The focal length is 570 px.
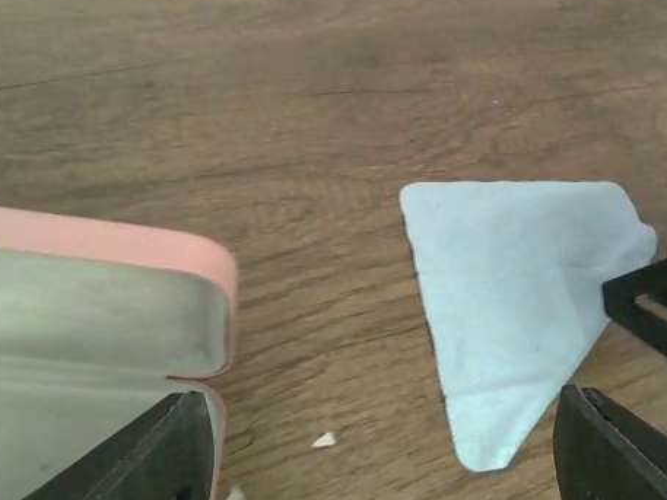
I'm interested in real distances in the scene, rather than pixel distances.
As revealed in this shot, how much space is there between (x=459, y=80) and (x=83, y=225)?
0.801 feet

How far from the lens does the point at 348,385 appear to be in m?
0.236

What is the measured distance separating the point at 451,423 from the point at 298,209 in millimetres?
118

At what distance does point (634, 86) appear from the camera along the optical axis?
0.358 meters

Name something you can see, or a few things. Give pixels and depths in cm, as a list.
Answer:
- wooden table (275, 37): 33.0 cm
- pink case (69, 299): 18.1 cm

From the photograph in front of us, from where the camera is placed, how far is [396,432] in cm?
22.9

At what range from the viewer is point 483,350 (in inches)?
9.90

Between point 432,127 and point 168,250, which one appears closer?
point 168,250

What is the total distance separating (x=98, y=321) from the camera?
0.192 m

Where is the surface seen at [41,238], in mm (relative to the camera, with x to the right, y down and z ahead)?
(-79, -3, 161)

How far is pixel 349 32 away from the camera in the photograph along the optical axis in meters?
0.341

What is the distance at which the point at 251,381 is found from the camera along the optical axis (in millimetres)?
232

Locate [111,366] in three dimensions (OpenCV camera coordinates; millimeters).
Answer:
(-80, 42, 216)

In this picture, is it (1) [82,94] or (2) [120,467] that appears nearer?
(2) [120,467]

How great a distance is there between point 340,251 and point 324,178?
0.137 ft

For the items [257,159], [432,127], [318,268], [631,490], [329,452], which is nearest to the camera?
[631,490]

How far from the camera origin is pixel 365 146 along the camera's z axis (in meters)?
0.299
